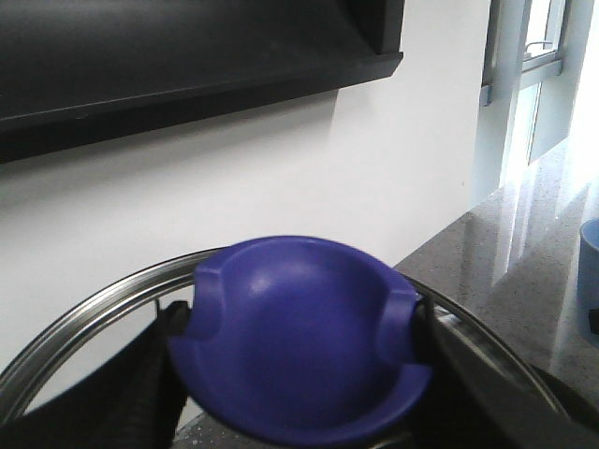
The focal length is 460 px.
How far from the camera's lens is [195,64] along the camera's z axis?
0.967ft

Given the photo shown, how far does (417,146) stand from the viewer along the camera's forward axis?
65.6 cm

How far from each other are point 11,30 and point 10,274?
0.15 m

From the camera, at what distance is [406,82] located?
590 millimetres

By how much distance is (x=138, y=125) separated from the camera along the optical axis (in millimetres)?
267

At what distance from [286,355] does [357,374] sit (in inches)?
0.63

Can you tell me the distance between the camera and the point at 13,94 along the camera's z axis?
0.724ft

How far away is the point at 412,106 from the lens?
24.20 inches

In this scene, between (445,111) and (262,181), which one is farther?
(445,111)

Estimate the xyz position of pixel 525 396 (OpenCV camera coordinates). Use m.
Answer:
(0.038, 0.032, 0.078)

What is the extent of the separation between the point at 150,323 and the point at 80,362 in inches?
0.83

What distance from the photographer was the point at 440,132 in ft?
2.28

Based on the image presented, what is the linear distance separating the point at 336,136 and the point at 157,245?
236 mm

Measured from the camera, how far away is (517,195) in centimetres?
93.3

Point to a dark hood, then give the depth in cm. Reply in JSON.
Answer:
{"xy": [188, 56], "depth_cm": 29.3}

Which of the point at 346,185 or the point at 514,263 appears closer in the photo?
the point at 346,185

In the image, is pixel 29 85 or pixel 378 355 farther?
pixel 29 85

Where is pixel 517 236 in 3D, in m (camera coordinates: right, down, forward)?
(0.363, 0.051, 0.778)
